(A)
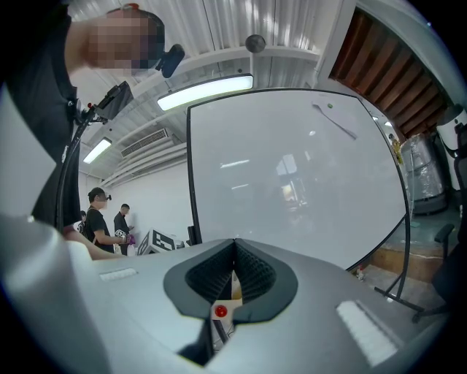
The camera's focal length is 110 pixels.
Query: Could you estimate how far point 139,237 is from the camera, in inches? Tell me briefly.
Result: About 84.2 in.
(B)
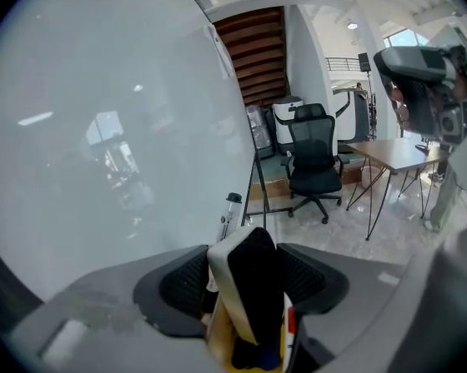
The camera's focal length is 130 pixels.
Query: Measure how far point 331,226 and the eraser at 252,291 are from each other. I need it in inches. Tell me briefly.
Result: They're about 63.1 in apart.
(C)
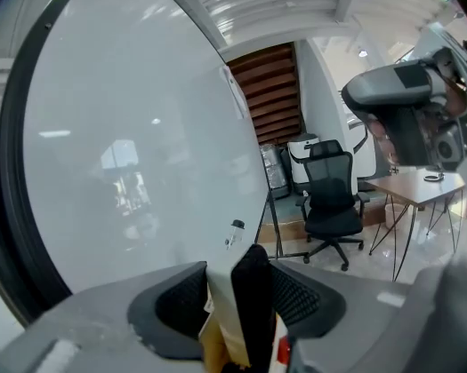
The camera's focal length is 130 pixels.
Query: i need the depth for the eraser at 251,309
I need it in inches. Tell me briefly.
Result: The depth is 3.2 in.
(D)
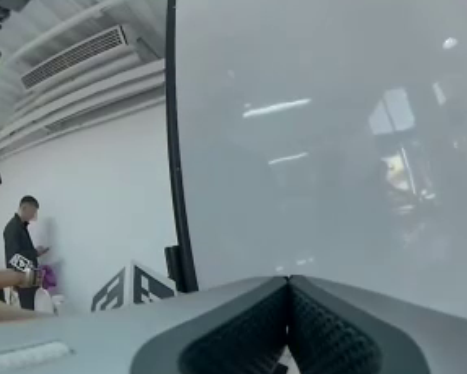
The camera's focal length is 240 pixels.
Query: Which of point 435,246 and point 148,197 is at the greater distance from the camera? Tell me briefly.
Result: Looks like point 148,197.
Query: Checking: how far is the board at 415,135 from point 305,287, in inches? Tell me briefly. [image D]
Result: I'd say 13.5 in.
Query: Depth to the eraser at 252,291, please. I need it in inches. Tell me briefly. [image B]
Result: The depth is 3.5 in.
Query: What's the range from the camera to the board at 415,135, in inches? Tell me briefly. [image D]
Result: Estimated at 12.0 in.
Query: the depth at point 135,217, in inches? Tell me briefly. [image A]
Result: That's 89.8 in.
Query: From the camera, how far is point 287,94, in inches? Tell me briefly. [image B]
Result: About 93.9 in from the camera.
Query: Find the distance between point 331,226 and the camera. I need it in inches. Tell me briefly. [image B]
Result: Maybe 46.8 in.
